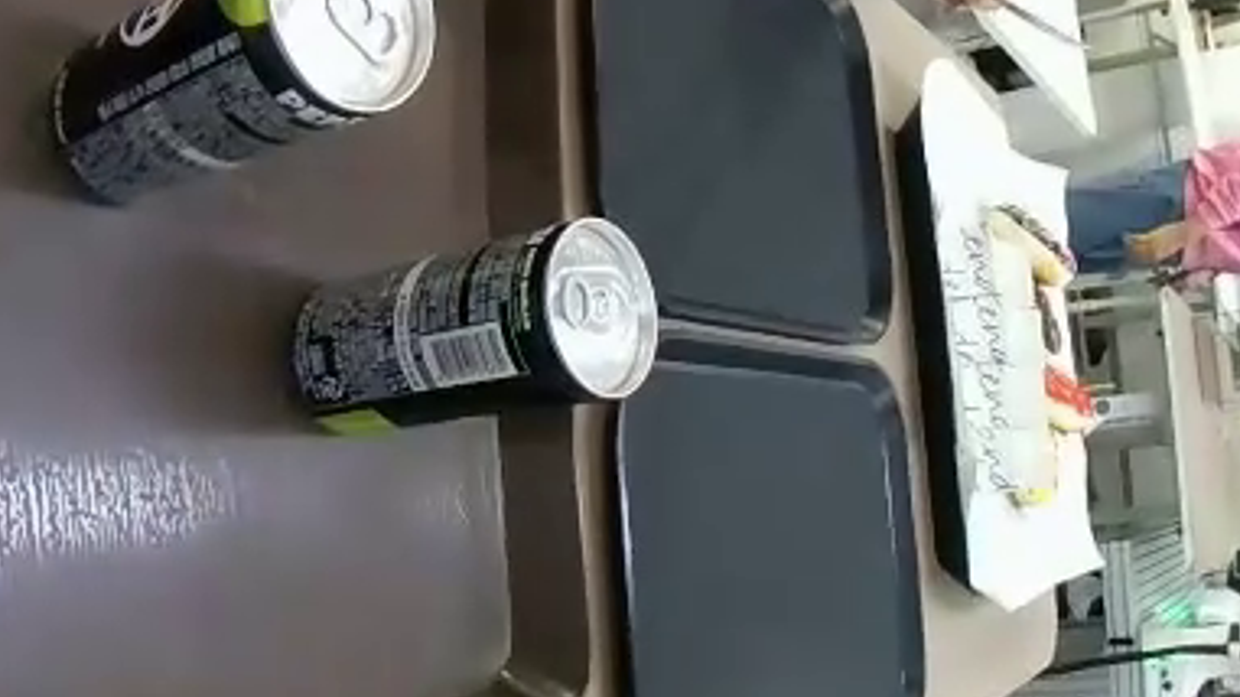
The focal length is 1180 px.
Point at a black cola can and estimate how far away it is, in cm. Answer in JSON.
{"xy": [532, 320], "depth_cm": 30.6}
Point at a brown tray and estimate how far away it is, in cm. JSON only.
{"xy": [135, 581], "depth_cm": 30.3}
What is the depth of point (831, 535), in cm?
71.4
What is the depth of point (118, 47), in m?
0.264
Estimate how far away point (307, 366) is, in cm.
35.7
